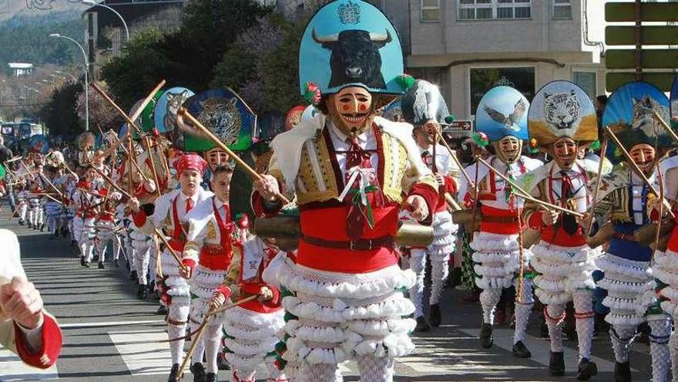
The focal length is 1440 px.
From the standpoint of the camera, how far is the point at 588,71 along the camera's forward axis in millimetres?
42938

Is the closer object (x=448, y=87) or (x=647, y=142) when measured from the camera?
(x=647, y=142)

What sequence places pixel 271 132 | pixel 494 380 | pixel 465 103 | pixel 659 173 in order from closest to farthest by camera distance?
1. pixel 659 173
2. pixel 494 380
3. pixel 271 132
4. pixel 465 103

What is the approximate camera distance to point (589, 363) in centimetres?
1082

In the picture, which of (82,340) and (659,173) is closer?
(659,173)

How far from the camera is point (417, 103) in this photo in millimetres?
15156

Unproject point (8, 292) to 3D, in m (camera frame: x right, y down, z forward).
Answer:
(-0.93, 0.28, 4.05)

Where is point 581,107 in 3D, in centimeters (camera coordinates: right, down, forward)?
(202, -69, 1199)

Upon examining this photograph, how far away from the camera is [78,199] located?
2636 centimetres

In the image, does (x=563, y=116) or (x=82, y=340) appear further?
(x=82, y=340)

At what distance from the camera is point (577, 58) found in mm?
42062

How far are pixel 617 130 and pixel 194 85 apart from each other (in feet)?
156

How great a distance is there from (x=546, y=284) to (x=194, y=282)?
2.71 m

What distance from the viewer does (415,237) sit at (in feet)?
24.6

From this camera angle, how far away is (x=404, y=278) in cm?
740

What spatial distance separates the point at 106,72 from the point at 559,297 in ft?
164

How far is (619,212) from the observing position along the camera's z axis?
33.7ft

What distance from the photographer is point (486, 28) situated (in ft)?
138

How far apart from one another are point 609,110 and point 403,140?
400cm

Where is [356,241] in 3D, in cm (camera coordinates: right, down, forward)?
(9, 25, 730)

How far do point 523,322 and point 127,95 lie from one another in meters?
47.8

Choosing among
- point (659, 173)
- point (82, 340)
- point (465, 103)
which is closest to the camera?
point (659, 173)

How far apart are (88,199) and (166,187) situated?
407 inches
